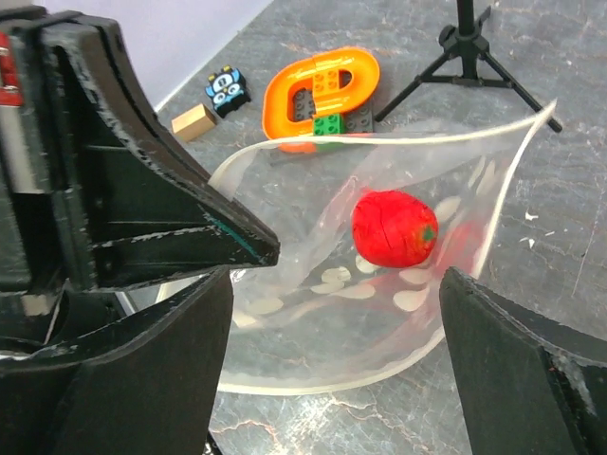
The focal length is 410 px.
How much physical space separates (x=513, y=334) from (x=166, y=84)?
0.67 m

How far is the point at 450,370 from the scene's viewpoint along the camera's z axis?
0.33 metres

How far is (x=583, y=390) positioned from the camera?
0.06 meters

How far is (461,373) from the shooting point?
0.389ft

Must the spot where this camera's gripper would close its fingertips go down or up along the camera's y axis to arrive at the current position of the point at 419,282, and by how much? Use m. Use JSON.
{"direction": "down", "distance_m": 0.032}

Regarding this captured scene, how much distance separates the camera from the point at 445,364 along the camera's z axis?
0.33m

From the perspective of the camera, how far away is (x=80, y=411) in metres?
0.07

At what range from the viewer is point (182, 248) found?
186mm

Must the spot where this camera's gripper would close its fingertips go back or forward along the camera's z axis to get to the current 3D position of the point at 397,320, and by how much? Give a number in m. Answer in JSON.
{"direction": "forward", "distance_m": 0.210}

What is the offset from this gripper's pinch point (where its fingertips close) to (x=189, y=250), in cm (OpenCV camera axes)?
(-6.2, -0.7, 3.9)

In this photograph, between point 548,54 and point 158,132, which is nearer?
point 158,132

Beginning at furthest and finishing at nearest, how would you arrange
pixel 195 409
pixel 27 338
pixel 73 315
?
1. pixel 73 315
2. pixel 27 338
3. pixel 195 409

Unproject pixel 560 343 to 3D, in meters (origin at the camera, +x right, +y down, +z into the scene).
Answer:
(0.049, 0.022, 0.074)

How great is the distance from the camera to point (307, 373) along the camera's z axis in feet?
1.24

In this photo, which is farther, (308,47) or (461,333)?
(308,47)

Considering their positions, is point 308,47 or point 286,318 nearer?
point 286,318

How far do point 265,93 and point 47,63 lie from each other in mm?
398

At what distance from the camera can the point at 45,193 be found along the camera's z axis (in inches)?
5.91

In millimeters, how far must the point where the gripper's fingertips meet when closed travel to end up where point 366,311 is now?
237

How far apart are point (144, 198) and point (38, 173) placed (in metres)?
0.04

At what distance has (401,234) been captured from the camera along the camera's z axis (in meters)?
0.33

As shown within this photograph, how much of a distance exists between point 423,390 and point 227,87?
0.44 metres

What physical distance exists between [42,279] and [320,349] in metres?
0.27

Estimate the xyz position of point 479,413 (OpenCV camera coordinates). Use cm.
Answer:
(4.6, 4.9, 10.3)

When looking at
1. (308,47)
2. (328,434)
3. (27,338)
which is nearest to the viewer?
(328,434)

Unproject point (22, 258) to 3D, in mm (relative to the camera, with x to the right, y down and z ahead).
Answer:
(-95, 10, 147)

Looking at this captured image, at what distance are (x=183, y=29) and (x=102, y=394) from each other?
0.69 m
